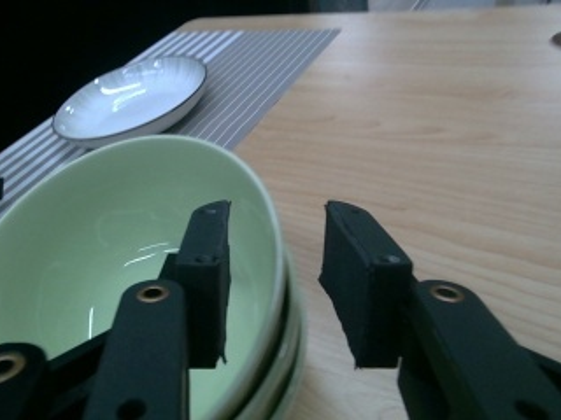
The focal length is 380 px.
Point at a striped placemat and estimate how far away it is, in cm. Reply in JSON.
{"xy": [256, 60], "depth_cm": 48.1}
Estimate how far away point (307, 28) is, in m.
0.515
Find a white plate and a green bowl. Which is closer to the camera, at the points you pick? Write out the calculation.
White plate: at (139, 98), depth ≈ 46.9 cm
Green bowl: at (85, 235), depth ≈ 20.2 cm
Comparison: 20.2 < 46.9
Answer: green bowl
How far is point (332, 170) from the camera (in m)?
0.300
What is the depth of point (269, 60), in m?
0.472
